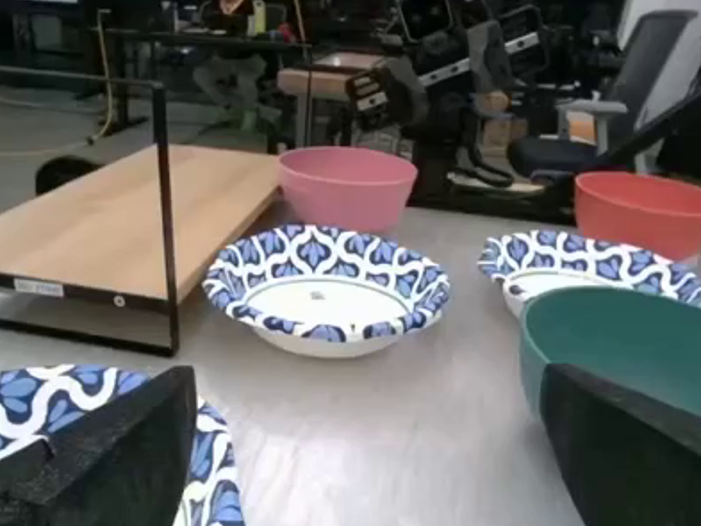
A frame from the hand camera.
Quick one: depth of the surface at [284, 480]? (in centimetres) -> 30.0cm.
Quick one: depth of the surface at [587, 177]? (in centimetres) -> 68.2cm.
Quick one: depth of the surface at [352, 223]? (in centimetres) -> 59.7cm.
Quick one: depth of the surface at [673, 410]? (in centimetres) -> 8.6cm.
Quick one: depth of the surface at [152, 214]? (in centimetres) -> 51.0cm.
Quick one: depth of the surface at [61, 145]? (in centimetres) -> 377.3cm.
